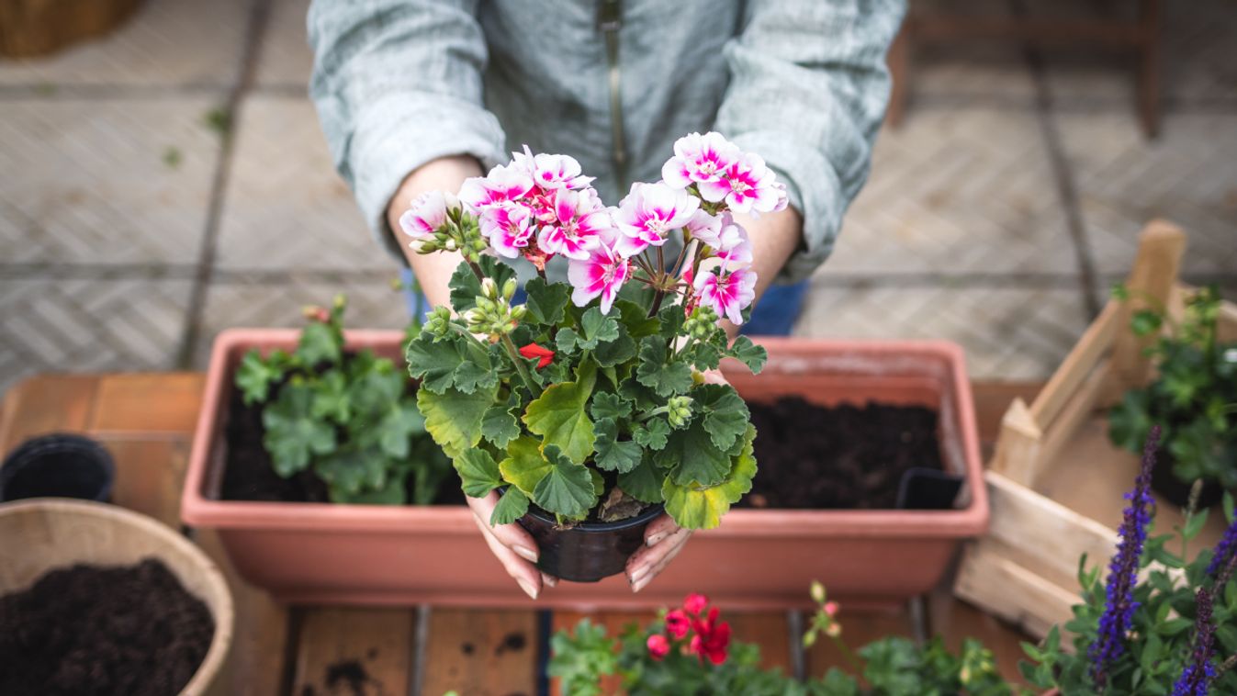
The potted geranium plant @ <595, 349> is roughly 0.284 meters across.
The estimated depth of the terracotta window box planter from the camera is 1.462 meters.
The true length of the terracotta window box planter, not its pixel size, is 0.655 meters.
The distance from the camera to the black plastic nursery pot @ <587, 544> is 1.181 meters.
Along the camera's viewing axis, the potted geranium plant @ <595, 349> is 1.118 meters out.
